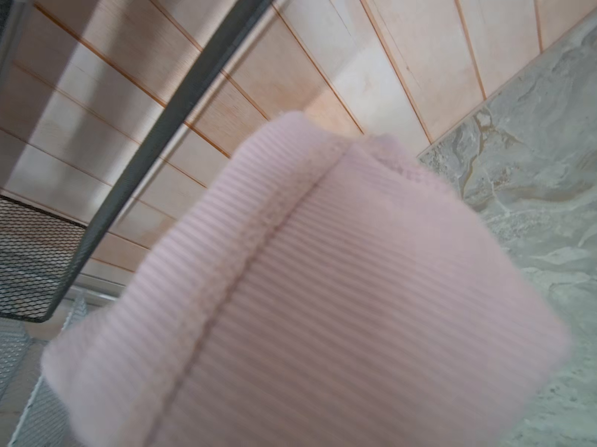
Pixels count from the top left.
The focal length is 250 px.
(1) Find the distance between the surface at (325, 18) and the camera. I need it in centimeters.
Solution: about 25.0 centimeters
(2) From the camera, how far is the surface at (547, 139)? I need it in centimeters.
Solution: about 24.2 centimeters
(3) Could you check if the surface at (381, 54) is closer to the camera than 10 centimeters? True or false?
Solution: false
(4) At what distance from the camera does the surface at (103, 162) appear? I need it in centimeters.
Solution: about 28.9 centimeters
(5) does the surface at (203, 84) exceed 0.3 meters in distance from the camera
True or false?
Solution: false
